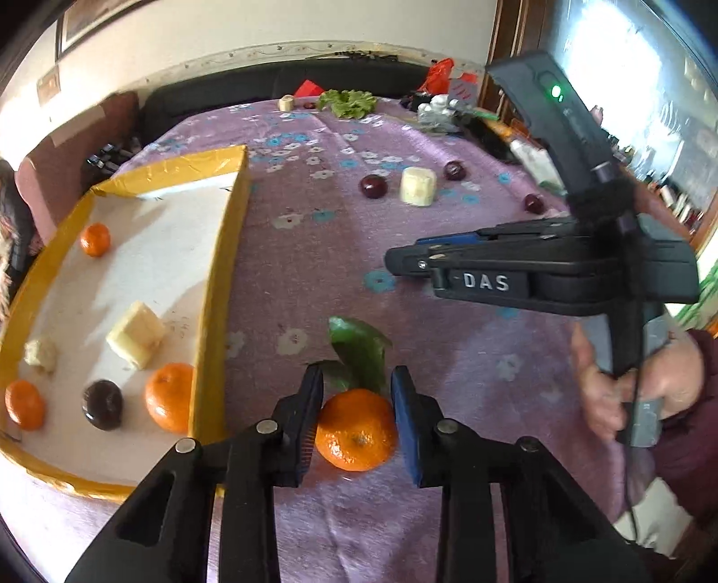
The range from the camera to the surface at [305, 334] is 0.158 m.
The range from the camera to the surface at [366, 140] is 0.366 m.
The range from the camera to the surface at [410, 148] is 0.364 m.
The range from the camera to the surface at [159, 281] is 0.170 m.
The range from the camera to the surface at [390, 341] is 0.157 m.
